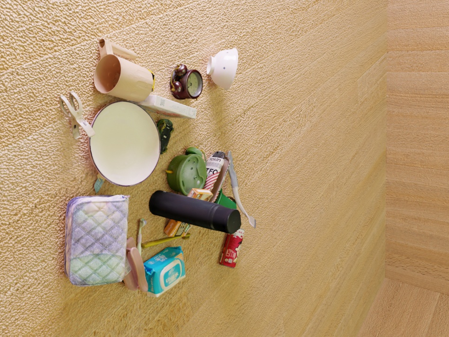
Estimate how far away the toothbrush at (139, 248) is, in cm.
109.8
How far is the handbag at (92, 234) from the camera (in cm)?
93.3
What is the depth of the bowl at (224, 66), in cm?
120.3
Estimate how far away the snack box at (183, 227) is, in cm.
117.3
